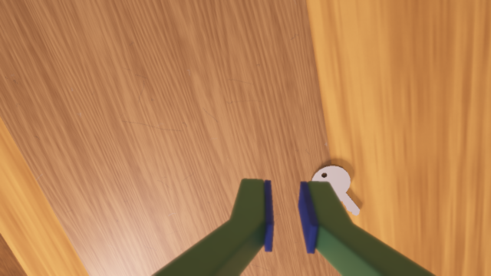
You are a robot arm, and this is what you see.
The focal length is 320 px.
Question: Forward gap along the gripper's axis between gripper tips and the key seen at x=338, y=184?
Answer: Moving straight along its axis, the tool tip reaches the level of the key seen at x=338, y=184 after 11.7 cm.

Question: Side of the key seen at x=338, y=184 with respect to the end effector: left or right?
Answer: With respect to the fingers, the key seen at x=338, y=184 is located on the right.

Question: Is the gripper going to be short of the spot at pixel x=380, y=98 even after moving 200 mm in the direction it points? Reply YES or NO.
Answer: NO

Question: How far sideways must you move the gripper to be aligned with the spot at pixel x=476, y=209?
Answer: The left-right offset of the spot at pixel x=476, y=209 with respect to the end effector is 15.5 cm right.

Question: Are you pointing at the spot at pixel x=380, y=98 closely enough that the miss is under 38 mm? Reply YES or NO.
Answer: NO

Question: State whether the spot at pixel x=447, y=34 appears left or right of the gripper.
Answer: To grasp the spot at pixel x=447, y=34, the jaws have to slide right.

